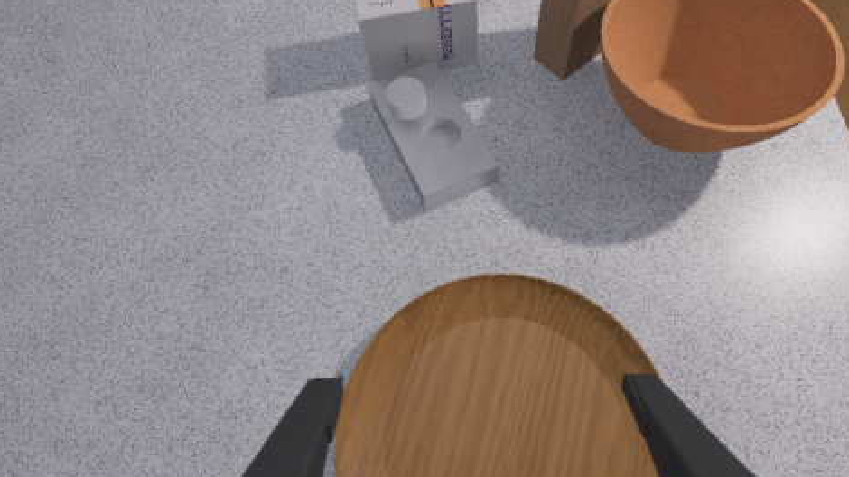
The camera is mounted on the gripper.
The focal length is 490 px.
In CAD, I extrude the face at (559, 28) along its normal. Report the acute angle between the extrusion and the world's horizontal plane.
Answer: 0 deg.
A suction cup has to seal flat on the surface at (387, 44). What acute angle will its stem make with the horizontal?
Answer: 0 deg.
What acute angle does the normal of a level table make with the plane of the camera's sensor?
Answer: 64 deg.
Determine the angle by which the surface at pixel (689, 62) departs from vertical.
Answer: 36 deg.
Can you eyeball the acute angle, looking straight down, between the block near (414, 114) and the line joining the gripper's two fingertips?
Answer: 66 deg.
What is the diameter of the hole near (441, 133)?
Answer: 3 cm.
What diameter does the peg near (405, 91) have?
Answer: 3 cm.
